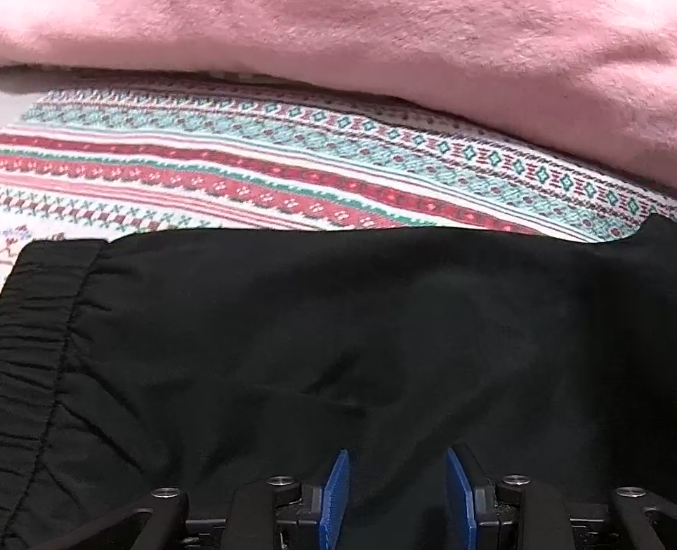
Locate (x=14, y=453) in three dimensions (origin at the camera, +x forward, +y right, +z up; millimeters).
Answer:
(151, -116, -58)

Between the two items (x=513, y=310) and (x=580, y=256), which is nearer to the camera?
(x=513, y=310)

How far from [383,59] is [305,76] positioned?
59 mm

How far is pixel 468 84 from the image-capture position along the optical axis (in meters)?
0.34

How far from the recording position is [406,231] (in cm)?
24.0

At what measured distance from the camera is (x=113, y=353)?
0.589 feet

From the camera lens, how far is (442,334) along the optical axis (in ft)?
0.69

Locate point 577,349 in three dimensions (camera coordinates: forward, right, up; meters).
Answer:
(0.212, 0.105, -0.032)

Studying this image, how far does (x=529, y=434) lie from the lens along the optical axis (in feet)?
0.60

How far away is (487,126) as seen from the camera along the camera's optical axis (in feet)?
1.20

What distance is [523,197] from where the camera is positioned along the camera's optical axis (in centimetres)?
32.0

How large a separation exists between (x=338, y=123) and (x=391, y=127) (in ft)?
0.12

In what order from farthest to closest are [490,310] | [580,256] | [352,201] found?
[352,201] > [580,256] > [490,310]

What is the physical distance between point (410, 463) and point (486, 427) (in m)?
0.03

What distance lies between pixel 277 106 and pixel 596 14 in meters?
0.24

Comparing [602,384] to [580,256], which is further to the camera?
[580,256]

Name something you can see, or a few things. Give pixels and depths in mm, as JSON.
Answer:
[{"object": "patterned bed sheet", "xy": [229, 177], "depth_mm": 300}, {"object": "pink blanket", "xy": [398, 1], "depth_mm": 318}, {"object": "elastic waistband", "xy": [19, 373], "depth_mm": 169}]

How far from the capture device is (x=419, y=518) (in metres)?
0.16
